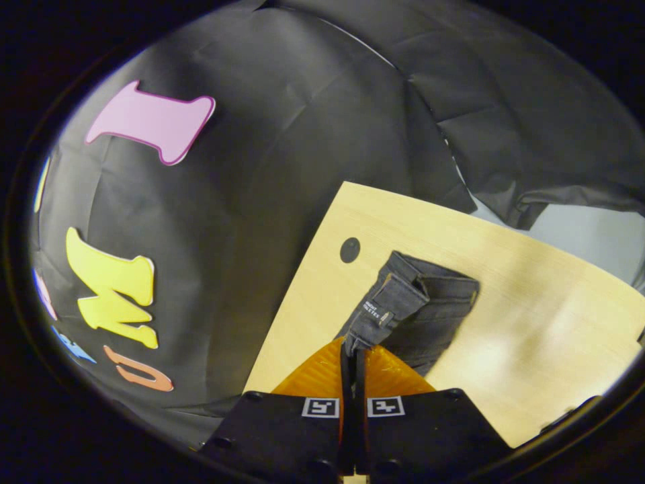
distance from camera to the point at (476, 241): 23.8 centimetres.
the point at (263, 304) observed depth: 57.3 centimetres.
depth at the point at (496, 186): 65.1 centimetres.
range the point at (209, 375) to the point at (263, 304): 43.9 centimetres.
